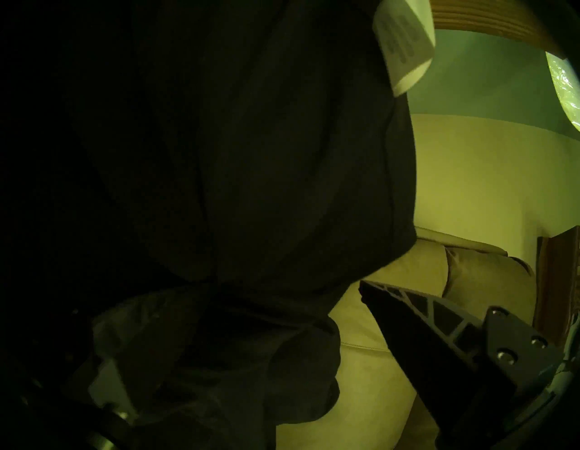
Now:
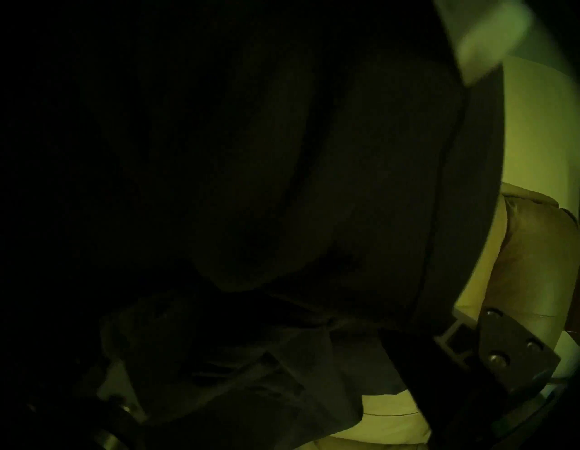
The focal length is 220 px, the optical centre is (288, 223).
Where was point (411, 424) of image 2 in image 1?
out of view
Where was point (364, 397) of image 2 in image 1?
[305, 447]
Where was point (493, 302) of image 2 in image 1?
hidden
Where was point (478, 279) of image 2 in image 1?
hidden
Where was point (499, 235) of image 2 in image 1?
[440, 283]
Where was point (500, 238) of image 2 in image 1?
[440, 286]
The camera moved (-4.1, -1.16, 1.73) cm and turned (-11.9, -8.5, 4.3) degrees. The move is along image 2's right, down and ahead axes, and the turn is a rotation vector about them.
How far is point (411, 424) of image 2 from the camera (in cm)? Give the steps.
Match in image 1: out of view, so can't triangulate
Depth by eye ~ 42.0 cm
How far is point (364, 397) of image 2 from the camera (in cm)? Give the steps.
Match in image 1: (305, 447)
Lens distortion: too large to triangulate
Depth by eye ~ 42.6 cm
